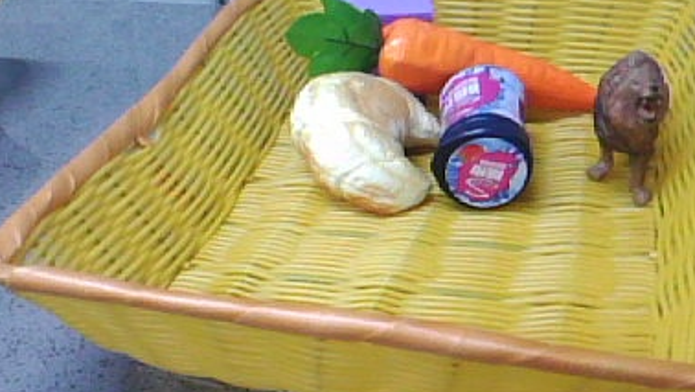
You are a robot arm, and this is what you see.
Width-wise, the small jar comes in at 4.0 centimeters.
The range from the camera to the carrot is 50.6 centimeters.
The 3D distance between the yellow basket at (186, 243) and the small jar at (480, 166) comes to 15.1 centimeters.
